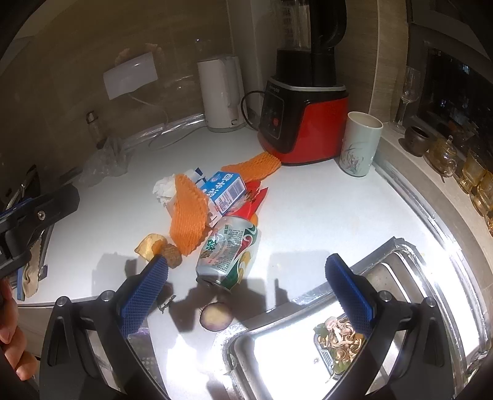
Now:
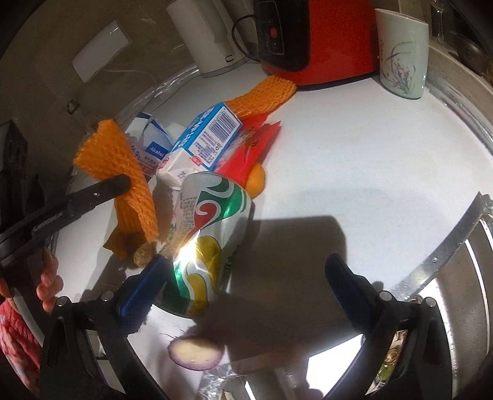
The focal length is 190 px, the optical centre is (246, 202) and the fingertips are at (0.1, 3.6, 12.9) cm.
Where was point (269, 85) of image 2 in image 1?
[263, 159]
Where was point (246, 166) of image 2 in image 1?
[249, 214]
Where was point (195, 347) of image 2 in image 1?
[218, 312]
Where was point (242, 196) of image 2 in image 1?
[258, 234]
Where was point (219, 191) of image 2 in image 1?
[252, 231]
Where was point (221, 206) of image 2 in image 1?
[252, 238]
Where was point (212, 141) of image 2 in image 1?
[228, 198]
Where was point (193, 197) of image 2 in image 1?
[240, 230]
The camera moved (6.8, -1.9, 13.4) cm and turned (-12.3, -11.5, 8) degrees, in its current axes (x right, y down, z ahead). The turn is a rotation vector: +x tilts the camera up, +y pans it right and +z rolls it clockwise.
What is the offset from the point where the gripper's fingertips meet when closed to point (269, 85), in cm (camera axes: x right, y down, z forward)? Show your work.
Match in image 1: (263, 159)
Lens distortion: too large to triangulate
Depth by eye ≈ 25.7 cm
Right of the camera ≈ 3.7 cm
Down from the camera ≈ -18.5 cm
From the fingertips = (right, down, depth) − fingertips = (3.7, -18.5, 25.7) − (0.1, 3.6, 12.9) = (3.6, -22.1, 12.8) cm
Between the fingers? no
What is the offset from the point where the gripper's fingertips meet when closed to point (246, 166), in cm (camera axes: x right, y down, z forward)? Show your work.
Match in image 1: (249, 214)
Lens distortion: small
Without the rotation = (249, 214) rotated by (12.3, 11.5, -8) degrees = (287, 169)
Shift in x = 287 − 246 = 41 px
Pixels from centre = 287 − 246 = 41 px
Depth = (focal length × move right − pixels from centre × move ahead) / shift = (190 × 6.8 − 41 × 13.4) / 41 = (1292 − 549.4) / 41 = 742.6 / 41 = 18.1 cm
Right of the camera = (x − centre x) × depth / focal length = (246 − 246) × 18.1 / 190 = 0.0 cm
Down from the camera = (y − centre y) × depth / focal length = (166 − 202) × 18.1 / 190 = -3.4 cm
From the fingertips = (right, down, depth) − fingertips = (0.0, -3.4, 18.1) − (0.1, 3.6, 12.9) = (-0.1, -7.0, 5.2) cm
Between the fingers? no
